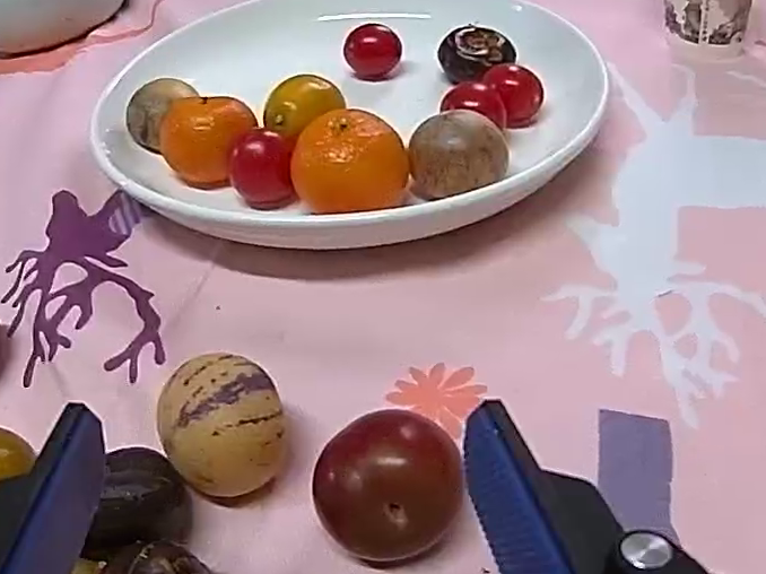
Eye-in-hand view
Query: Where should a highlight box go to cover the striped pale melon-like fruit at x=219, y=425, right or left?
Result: left
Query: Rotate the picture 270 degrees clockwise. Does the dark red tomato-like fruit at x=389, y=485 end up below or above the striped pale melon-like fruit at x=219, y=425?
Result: above
